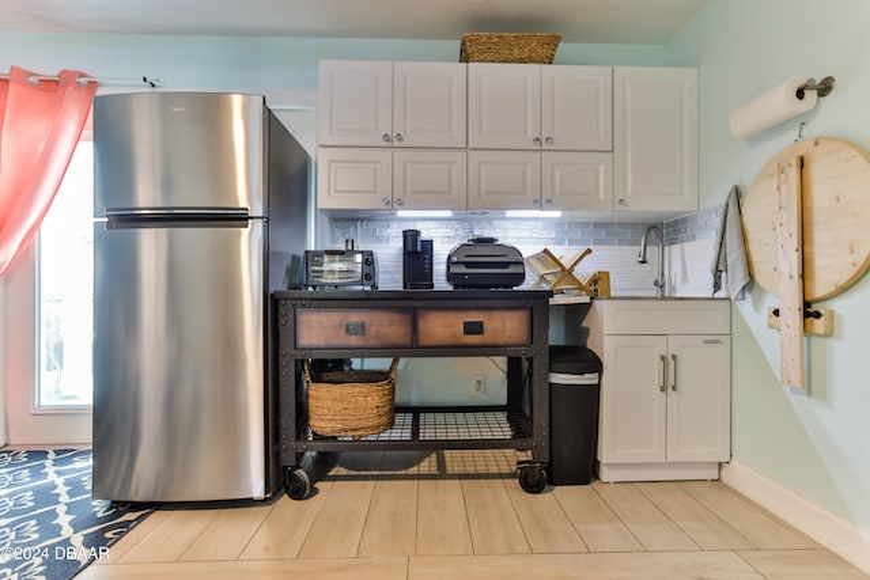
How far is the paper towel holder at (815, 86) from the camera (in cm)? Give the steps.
Edge pixels: (795, 90), (835, 85)
Real size: about 14.3 cm
Size in the image = sqrt((835 - 795)^2 + (90 - 85)^2) = 40 px
Focal length: about 420 px
Distance = focal length * real size / size in the image = 420 * 14.3 / 40 = 150.2 cm
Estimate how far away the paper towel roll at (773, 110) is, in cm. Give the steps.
Edge pixels: (729, 130), (815, 90)
Real size: about 36.6 cm
Size in the image = sqrt((815 - 729)^2 + (130 - 90)^2) = 95 px
Distance = focal length * real size / size in the image = 420 * 36.6 / 95 = 161.8 cm
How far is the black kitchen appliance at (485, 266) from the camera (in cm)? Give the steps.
Edge pixels: (445, 264), (524, 264)
Real size: about 40.0 cm
Size in the image = 524 - 445 = 79 px
Distance = focal length * real size / size in the image = 420 * 40.0 / 79 = 212.7 cm
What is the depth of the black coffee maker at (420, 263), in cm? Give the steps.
Edge pixels: (415, 229), (415, 290)
Real size: about 33.4 cm
Size in the image = 290 - 229 = 61 px
Distance = focal length * real size / size in the image = 420 * 33.4 / 61 = 230.0 cm
